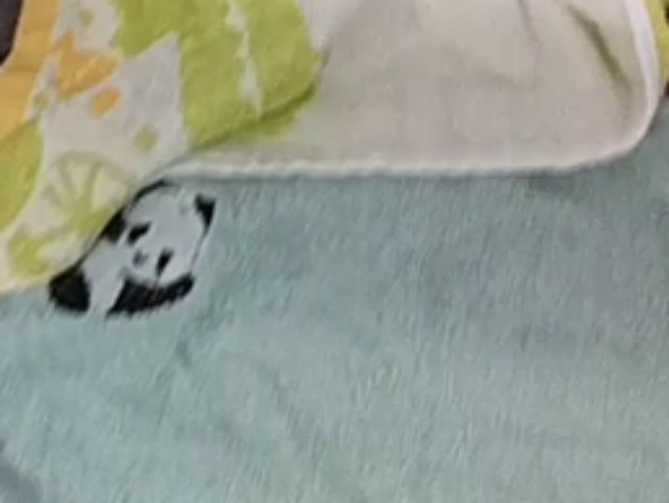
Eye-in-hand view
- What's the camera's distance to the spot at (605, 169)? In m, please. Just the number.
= 0.285
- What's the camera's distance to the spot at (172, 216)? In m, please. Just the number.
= 0.296
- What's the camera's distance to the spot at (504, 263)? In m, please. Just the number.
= 0.278
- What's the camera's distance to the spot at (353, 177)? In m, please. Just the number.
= 0.295
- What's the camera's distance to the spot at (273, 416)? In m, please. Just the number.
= 0.269
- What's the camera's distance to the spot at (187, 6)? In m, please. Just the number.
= 0.330
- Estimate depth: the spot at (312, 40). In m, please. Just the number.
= 0.282
